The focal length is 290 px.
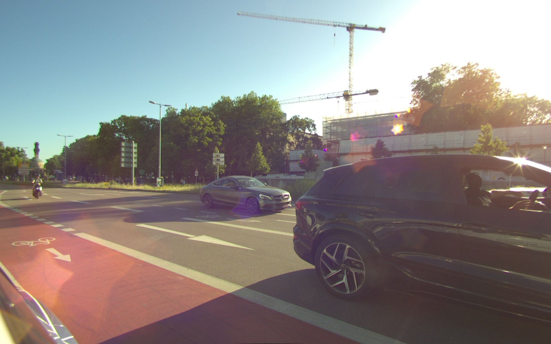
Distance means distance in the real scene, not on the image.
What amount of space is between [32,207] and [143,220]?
30.8ft

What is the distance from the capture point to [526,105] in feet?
178

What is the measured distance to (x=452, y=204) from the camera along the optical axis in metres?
2.86

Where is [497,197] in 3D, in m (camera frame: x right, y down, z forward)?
(2.92, 0.33, 3.70)

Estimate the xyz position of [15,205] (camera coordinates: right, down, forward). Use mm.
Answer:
(-13803, 1827, 15487)

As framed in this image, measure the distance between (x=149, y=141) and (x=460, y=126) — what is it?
6870cm

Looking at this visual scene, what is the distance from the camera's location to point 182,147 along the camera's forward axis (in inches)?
2466

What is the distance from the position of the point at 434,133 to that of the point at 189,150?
46374 mm

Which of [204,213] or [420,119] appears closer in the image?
[204,213]

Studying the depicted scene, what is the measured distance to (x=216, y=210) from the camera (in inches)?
471

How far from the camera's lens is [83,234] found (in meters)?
7.43

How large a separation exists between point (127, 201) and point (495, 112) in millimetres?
62003

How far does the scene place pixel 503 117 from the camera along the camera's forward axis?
4556 cm

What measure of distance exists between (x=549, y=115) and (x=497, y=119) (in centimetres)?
2131

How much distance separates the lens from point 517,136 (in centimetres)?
3808

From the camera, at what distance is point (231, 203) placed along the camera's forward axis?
37.6 ft

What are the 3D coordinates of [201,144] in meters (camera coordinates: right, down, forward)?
(-16.02, -5.81, 65.49)

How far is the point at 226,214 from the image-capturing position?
35.3ft

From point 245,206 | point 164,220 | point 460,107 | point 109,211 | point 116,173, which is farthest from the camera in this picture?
point 116,173

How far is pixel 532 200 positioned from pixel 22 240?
9.88 metres

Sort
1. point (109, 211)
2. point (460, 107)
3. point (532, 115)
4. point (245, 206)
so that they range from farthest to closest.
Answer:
point (532, 115) → point (460, 107) → point (109, 211) → point (245, 206)

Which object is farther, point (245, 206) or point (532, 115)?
point (532, 115)

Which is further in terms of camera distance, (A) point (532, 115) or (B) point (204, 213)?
(A) point (532, 115)
